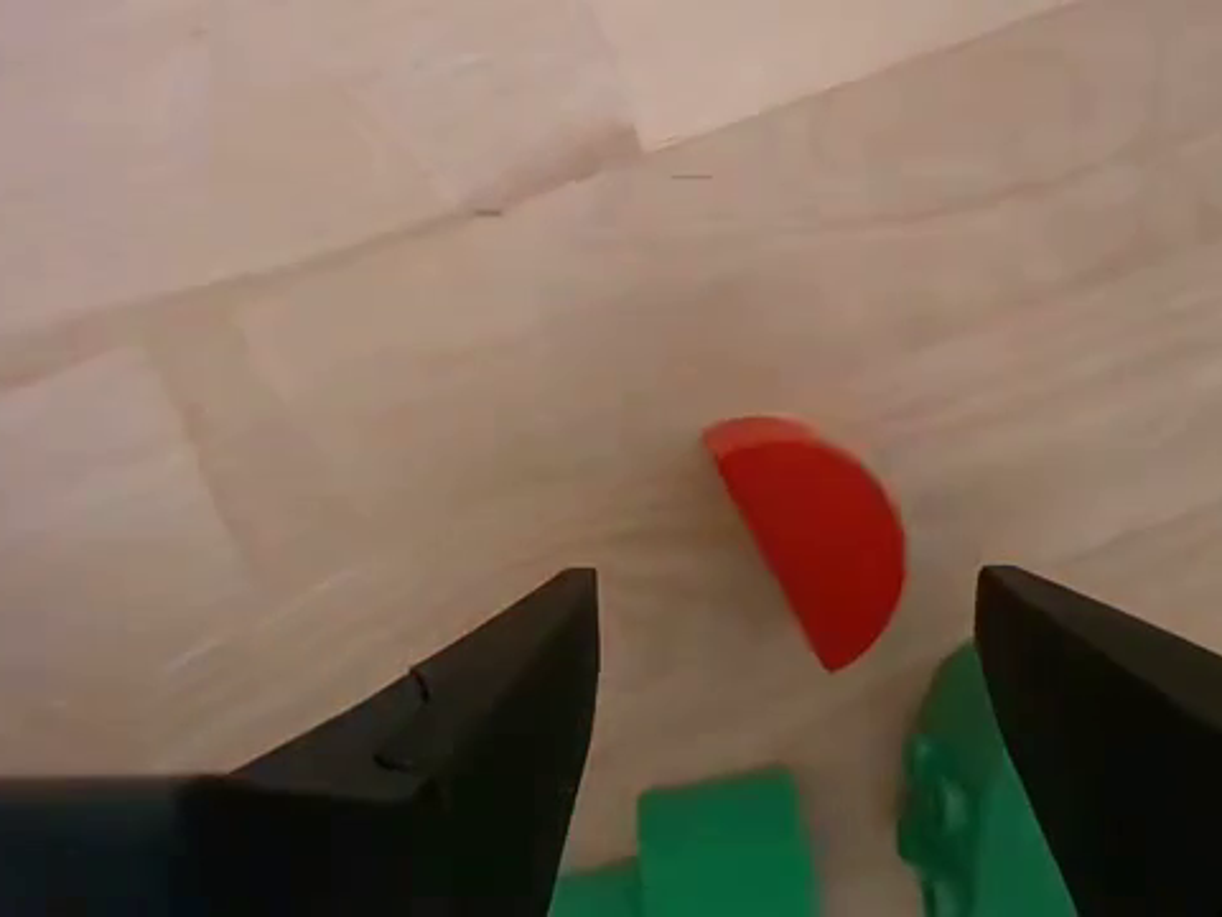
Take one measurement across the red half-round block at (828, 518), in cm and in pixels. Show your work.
True span ~ 2.0 cm
Endpoints: (762, 555), (883, 489)
Span in pixels = sqrt((883 - 762)**2 + (555 - 489)**2) = 138 px
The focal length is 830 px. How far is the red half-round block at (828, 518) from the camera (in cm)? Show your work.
Distance = focal length * true span / span in pixels = 830 * 2.0 / 138 = 12.0 cm
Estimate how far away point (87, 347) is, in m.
0.137
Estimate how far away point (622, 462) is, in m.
0.145
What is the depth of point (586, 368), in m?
0.142
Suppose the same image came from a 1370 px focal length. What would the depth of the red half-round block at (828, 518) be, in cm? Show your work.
Distance = focal length * true span / span in pixels = 1370 * 2.0 / 138 = 19.9 cm
